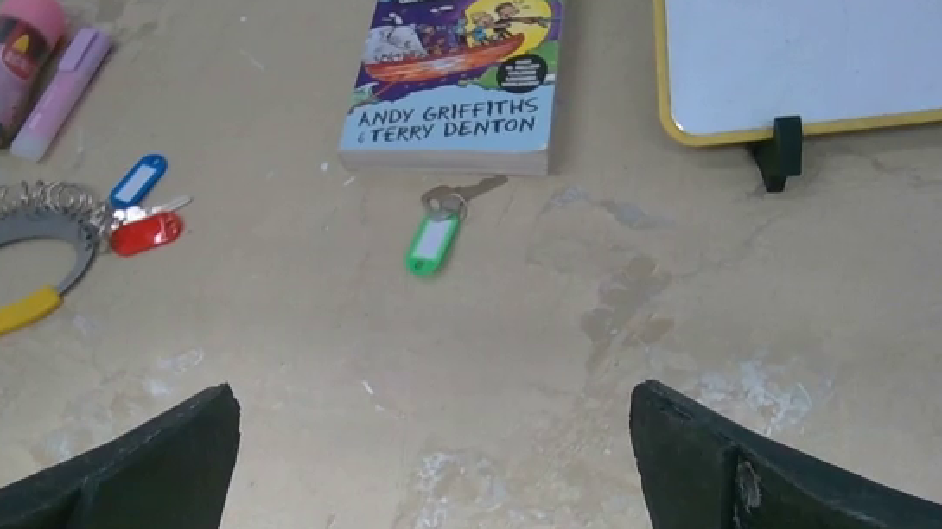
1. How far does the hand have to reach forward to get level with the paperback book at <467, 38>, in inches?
Still 13.3 inches.
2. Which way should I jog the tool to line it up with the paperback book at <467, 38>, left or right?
It's right for the paperback book at <467, 38>.
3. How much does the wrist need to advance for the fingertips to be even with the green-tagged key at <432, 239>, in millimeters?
210 millimeters from the fingertips.
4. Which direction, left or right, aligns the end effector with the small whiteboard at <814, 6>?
Right!
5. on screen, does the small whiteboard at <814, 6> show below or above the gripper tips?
The small whiteboard at <814, 6> appears above the gripper tips in the picture.
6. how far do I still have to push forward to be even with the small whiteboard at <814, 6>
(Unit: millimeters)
Looks like 270 millimeters.
